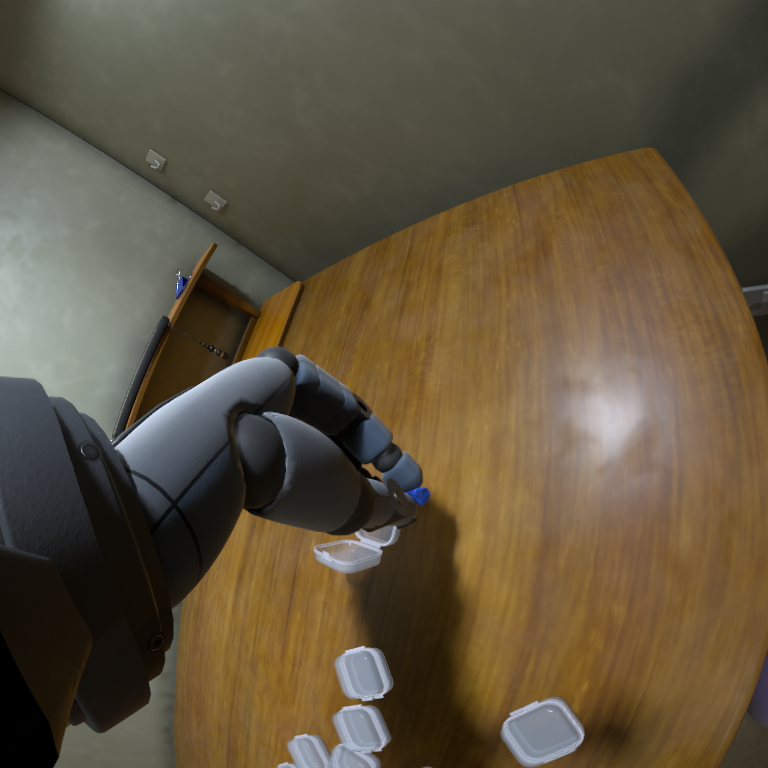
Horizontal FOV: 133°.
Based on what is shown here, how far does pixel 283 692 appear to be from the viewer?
0.187m

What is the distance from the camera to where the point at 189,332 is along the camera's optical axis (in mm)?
448

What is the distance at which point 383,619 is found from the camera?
0.574ft

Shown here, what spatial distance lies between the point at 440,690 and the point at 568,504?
0.428 feet

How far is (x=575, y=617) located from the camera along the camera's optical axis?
11.1 cm

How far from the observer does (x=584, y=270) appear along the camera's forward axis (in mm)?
184

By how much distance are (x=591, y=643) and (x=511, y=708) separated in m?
0.056

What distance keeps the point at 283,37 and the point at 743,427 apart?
48.2cm

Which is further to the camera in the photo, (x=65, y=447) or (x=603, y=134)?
(x=603, y=134)

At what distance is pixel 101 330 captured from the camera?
0.340m

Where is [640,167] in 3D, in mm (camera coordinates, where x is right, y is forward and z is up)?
(213, 173, 180)

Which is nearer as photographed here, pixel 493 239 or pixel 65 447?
pixel 65 447

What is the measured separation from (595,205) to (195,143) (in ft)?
1.617

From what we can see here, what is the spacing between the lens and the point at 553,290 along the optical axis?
19.6 cm

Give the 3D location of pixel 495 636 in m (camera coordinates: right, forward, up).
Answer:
(0.058, 0.131, -0.132)

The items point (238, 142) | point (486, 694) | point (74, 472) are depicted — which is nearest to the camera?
point (74, 472)

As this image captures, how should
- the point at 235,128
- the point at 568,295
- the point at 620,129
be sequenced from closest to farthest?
the point at 568,295 < the point at 620,129 < the point at 235,128

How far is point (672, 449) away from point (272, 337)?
453 mm

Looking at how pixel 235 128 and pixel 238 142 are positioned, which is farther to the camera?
pixel 238 142

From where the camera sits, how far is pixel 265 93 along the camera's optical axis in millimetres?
261

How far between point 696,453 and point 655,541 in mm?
46

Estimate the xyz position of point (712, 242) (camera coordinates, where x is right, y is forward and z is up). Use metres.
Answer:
(0.210, 0.121, 0.090)

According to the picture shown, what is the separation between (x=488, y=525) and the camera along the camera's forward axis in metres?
0.164
